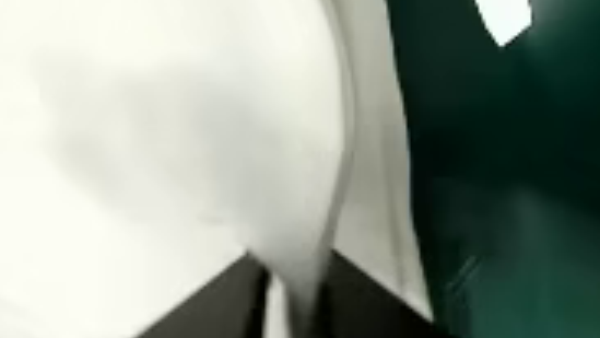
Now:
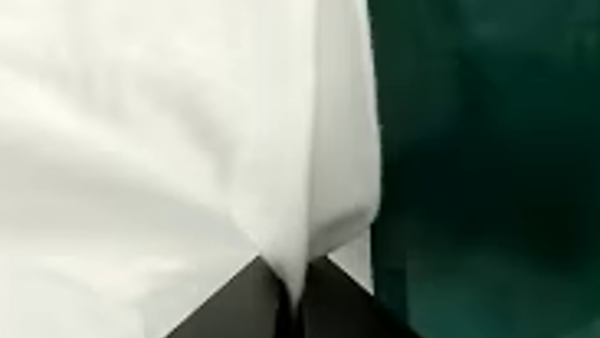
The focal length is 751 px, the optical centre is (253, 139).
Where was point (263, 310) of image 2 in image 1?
on the gripper
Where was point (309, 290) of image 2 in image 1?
on the gripper
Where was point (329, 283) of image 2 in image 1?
on the gripper
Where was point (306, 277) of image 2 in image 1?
on the gripper
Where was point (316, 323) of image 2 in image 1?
on the gripper
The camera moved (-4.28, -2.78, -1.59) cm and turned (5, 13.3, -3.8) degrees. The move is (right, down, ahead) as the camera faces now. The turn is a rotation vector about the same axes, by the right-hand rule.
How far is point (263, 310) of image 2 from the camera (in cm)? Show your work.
Match in image 1: it moves with the camera, so can't triangulate
Depth ≈ 12.7 cm
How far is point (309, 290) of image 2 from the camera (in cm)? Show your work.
Match in image 1: it moves with the camera, so can't triangulate
Depth ≈ 13.7 cm
